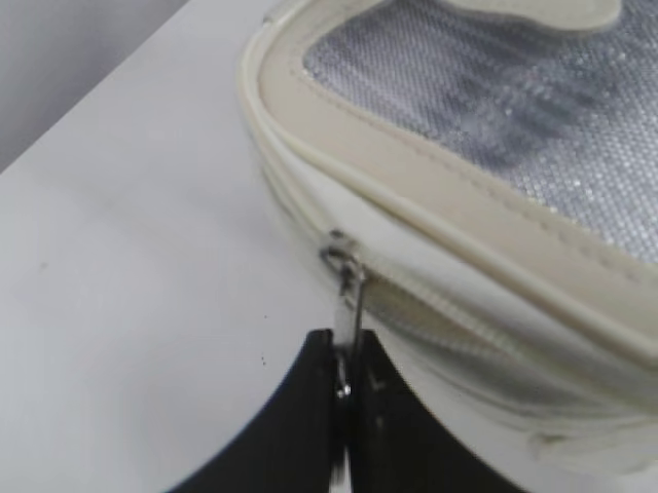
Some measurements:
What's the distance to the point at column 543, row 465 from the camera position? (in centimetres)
The point at column 543, row 465 sits about 19.8 cm away.
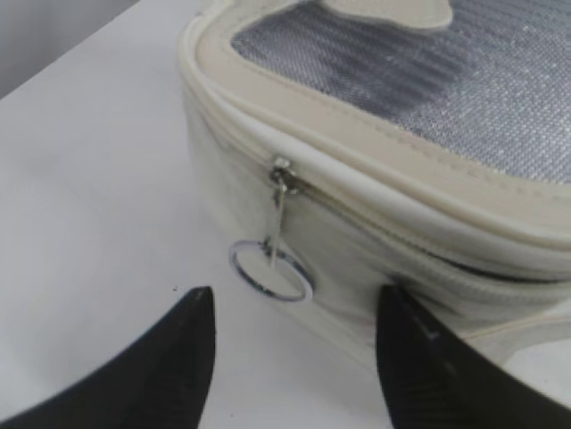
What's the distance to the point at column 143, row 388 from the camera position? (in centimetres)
The point at column 143, row 388 sits about 7.2 cm away.
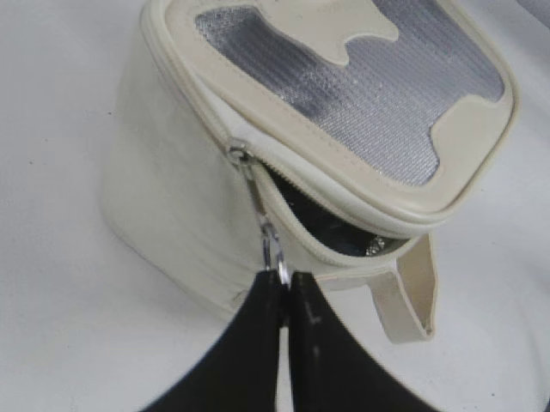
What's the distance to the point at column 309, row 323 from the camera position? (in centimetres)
The point at column 309, row 323 sits about 9.0 cm away.
